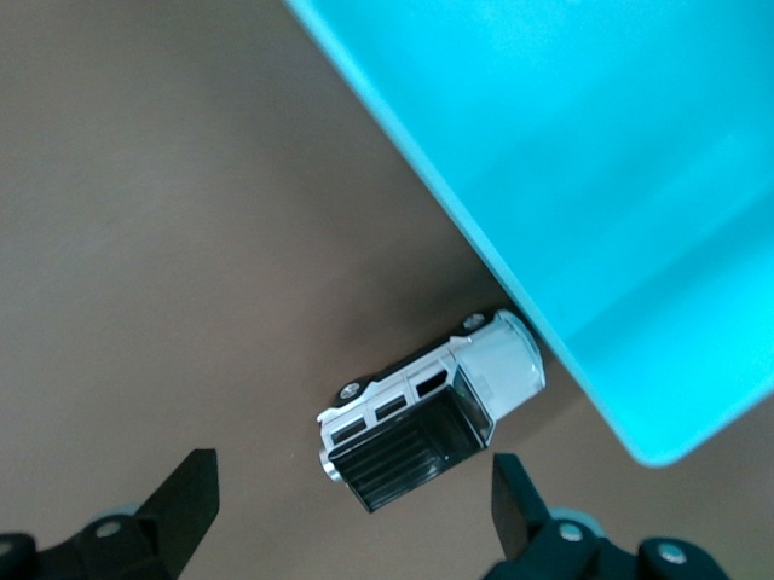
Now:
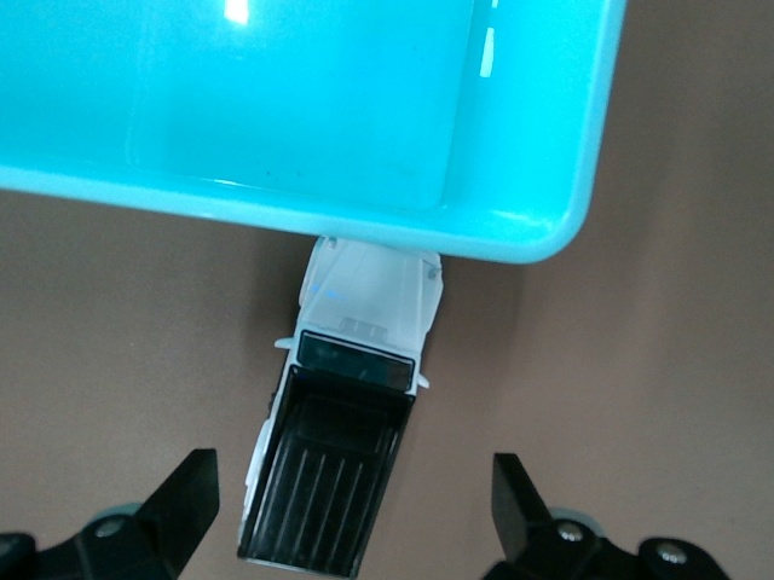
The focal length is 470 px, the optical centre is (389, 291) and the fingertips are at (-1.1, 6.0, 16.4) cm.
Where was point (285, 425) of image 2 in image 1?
[419, 410]
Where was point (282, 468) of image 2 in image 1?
[396, 430]
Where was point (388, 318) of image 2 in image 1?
[496, 388]
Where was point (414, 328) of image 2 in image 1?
[502, 404]
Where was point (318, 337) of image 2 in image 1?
[463, 376]
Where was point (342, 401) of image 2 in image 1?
[454, 421]
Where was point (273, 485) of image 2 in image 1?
[384, 435]
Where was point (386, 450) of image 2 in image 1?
[451, 461]
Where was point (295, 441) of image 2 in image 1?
[415, 422]
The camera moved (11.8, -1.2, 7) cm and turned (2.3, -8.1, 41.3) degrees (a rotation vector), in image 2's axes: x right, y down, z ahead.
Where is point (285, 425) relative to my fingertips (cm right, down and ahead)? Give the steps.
Match in image 1: (419, 410)
Lens distortion: small
Without the rotation = (419, 410) rotated by (-2.3, 8.1, -41.3) degrees = (563, 357)
Disparity in x = 563 − 285 = 278 px
Pixels from centre = 563 − 389 = 174 px
Depth = (focal length × move right − pixels from centre × move ahead) / disparity = (470 × 11.8 − 174 × 7) / 278 = (5546 − 1218) / 278 = 4328 / 278 = 15.6 cm
Right of the camera = (x − centre x) × depth / focal length = (285 − 389) × 15.6 / 470 = -3.5 cm
Down from the camera = (y − centre y) × depth / focal length = (425 − 291) × 15.6 / 470 = 4.4 cm
From the fingertips = (right, down, depth) − fingertips = (-3.5, 4.4, 15.6) − (-1.1, 6.0, 16.4) = (-2.4, -1.6, -0.8) cm
Between the fingers? maybe
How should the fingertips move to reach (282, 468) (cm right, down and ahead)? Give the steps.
Match in image 1: (396, 430)
Lens distortion: small
Without the rotation = (396, 430) rotated by (-2.3, 8.1, -41.3) degrees = (559, 389)
Disparity in x = 559 − 282 = 277 px
Pixels from centre = 559 − 389 = 170 px
Depth = (focal length × move right − pixels from centre × move ahead) / disparity = (470 × 11.8 − 170 × 7) / 277 = (5546 − 1190) / 277 = 4356 / 277 = 15.7 cm
Right of the camera = (x − centre x) × depth / focal length = (282 − 389) × 15.7 / 470 = -3.6 cm
Down from the camera = (y − centre y) × depth / focal length = (468 − 291) × 15.7 / 470 = 5.9 cm
From the fingertips = (right, down, depth) − fingertips = (-3.6, 5.9, 15.7) − (-1.1, 6.0, 16.4) = (-2.5, -0.1, -0.7) cm
Between the fingers? maybe
